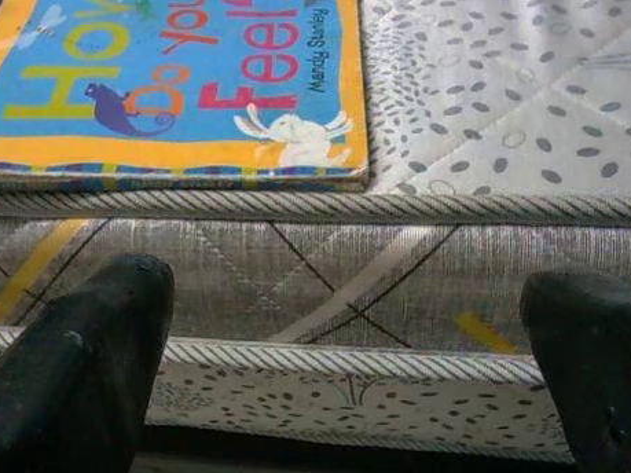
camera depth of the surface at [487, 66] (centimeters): 26.6
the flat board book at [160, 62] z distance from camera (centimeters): 26.9
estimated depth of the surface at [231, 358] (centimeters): 25.5
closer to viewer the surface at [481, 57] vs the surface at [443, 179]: surface at [443, 179]
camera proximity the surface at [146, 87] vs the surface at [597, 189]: surface at [597, 189]
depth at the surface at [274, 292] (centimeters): 23.6
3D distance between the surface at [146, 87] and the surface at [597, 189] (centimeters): 19.9
